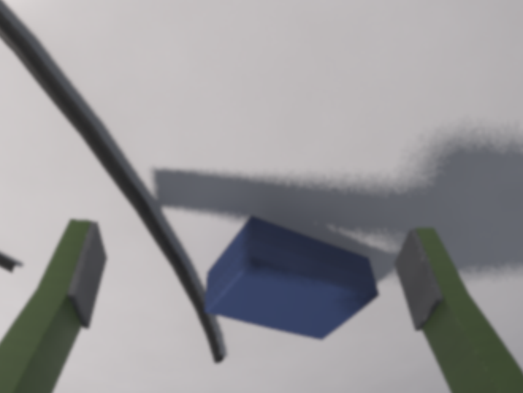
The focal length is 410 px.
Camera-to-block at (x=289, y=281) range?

Its depth is about 5.1 inches.

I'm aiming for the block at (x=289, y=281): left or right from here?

My answer: right.

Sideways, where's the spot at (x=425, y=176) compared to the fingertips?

I'd say 2.3 inches right.

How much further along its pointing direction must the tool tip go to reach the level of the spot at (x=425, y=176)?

It's 1.0 inches.

